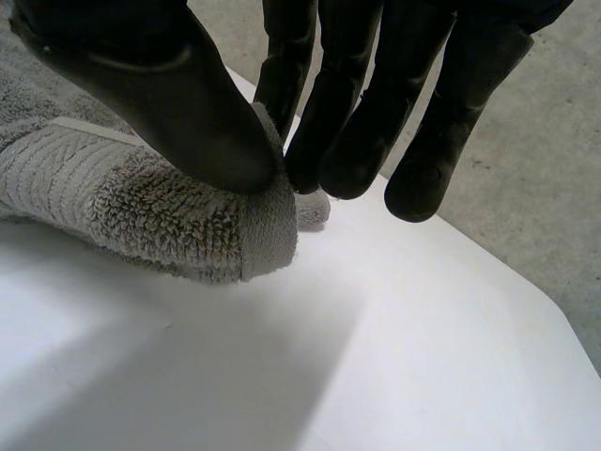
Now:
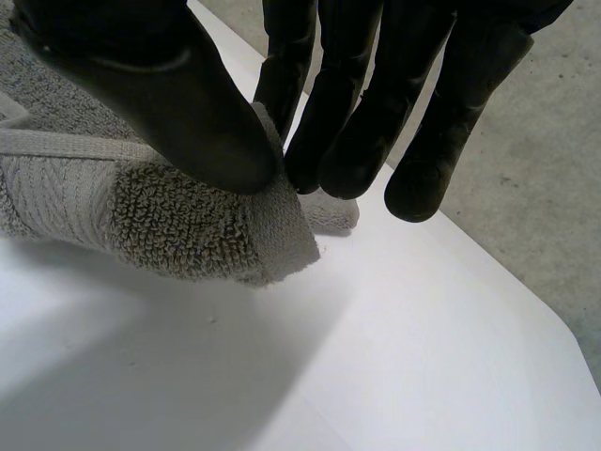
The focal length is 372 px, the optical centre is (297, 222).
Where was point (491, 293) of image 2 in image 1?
[476, 276]
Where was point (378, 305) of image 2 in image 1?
[358, 298]
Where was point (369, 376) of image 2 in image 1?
[352, 373]
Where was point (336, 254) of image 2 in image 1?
[309, 249]
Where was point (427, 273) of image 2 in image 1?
[408, 262]
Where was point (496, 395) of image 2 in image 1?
[490, 378]
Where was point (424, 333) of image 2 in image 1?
[410, 322]
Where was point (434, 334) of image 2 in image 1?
[420, 322]
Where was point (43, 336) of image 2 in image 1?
out of view
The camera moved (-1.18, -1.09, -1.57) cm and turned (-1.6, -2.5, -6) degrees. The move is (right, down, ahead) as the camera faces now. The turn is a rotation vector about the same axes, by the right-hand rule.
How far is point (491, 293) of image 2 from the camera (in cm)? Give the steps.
Same point in image 1: (476, 276)
Lens distortion: small
Without the rotation = (476, 276) rotated by (1.6, 2.5, 6) degrees = (489, 286)
Disparity in y = 286 - 293 = -7 px, too small to triangulate
Depth: about 46.3 cm
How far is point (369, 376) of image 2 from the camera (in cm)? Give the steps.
Same point in image 1: (352, 373)
Lens distortion: small
Without the rotation = (352, 373) rotated by (1.6, 2.5, 6) degrees = (352, 368)
Disparity in x = 352 - 369 = -17 px
Pixels from centre = 352 - 297 = 55 px
Depth = (focal length * move right - pixels from centre * move ahead) / disparity = (372 * (-1.18) - 55 * (-1.57)) / (-17) = (-438.96 - (-86.35)) / (-17) = -352.61 / (-17) = 20.7 cm
